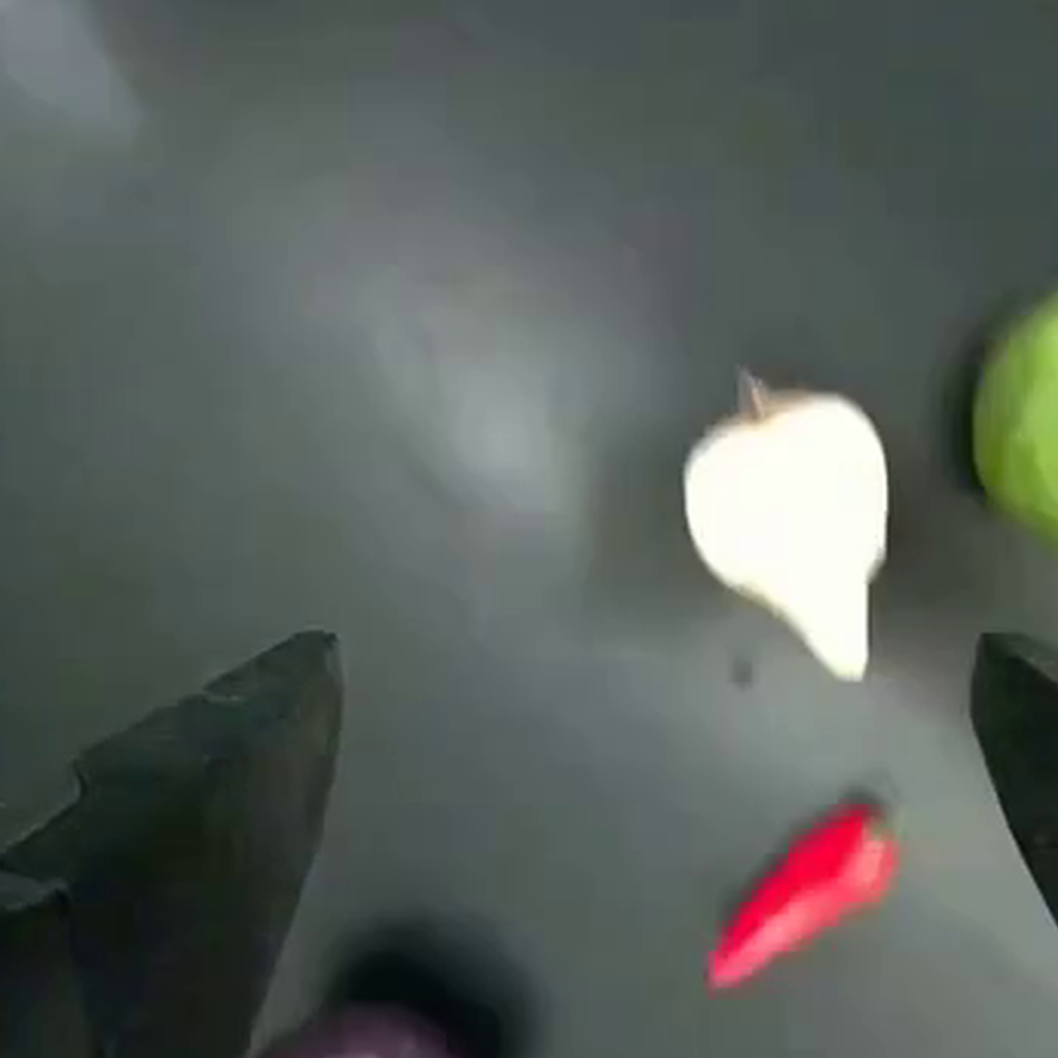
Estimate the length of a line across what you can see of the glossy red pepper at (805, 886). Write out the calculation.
Real size: about 4.7 cm
Edges: (722, 936), (890, 836)
Size in pixels = sqrt((890 - 722)^2 + (936 - 836)^2) = 196 px
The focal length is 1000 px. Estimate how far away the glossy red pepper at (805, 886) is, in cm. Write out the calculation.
Distance from the camera = focal length * real size / size in pixels = 1000 * 4.7 / 196 = 24.0 cm
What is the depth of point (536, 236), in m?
0.246
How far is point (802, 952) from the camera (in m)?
0.246
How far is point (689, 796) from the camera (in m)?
0.249
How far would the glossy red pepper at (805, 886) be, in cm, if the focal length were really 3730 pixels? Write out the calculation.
Distance from the camera = focal length * real size / size in pixels = 3730 * 4.7 / 196 = 89.4 cm
